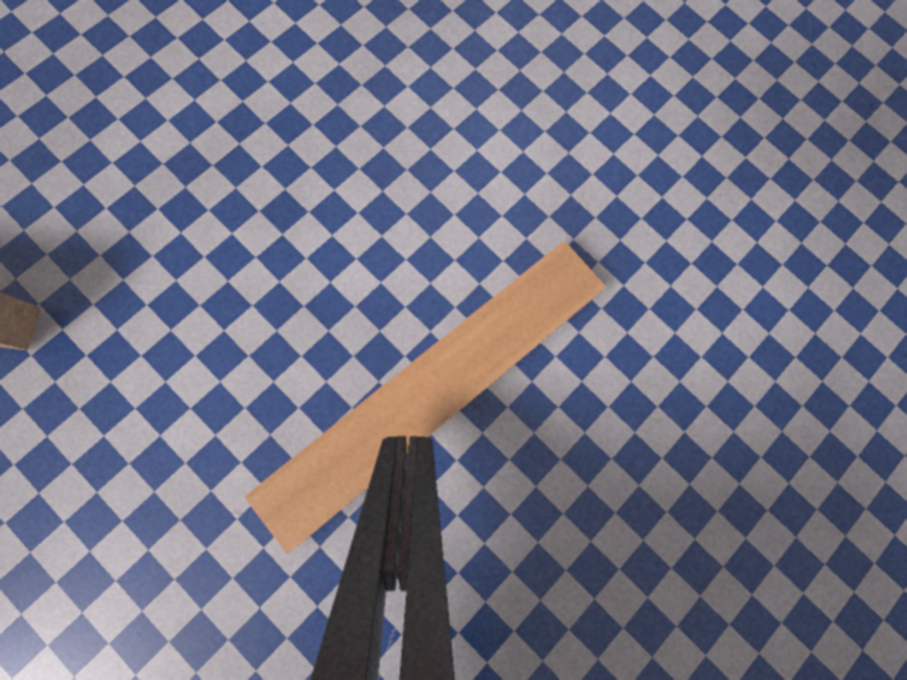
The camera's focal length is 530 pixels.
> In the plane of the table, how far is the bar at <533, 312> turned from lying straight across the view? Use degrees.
40°
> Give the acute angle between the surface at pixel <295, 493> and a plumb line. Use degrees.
90°
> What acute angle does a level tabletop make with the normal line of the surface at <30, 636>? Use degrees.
90°
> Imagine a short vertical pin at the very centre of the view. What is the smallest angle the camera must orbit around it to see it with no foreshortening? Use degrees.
78°
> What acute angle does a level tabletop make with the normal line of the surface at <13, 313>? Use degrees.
0°
